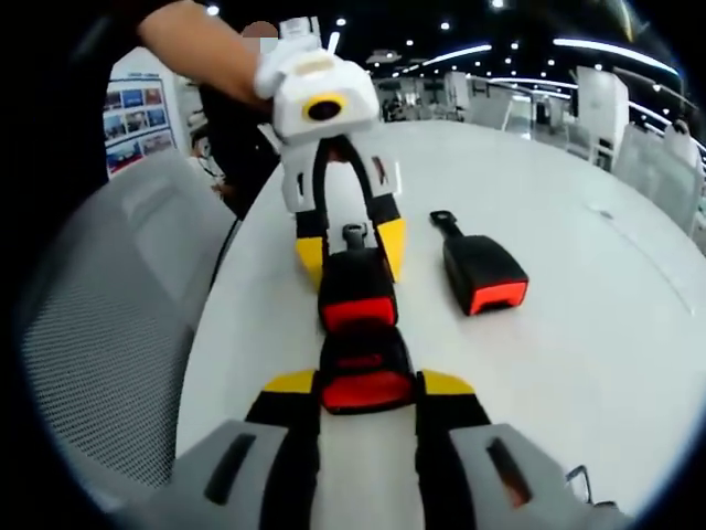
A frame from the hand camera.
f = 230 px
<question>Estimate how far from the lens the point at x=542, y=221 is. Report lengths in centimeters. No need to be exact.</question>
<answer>The camera is 24 centimeters from the point at x=542, y=221.</answer>
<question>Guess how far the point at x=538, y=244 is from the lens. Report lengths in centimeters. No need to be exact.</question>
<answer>The point at x=538, y=244 sits about 20 centimeters away.</answer>
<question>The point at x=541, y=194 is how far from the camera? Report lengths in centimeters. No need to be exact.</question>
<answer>Its depth is about 30 centimeters.</answer>
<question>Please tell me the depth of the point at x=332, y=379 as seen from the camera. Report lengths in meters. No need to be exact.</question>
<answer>0.10 meters or so.</answer>
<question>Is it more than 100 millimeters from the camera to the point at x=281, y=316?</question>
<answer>yes</answer>
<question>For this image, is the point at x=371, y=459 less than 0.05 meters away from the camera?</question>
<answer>no</answer>
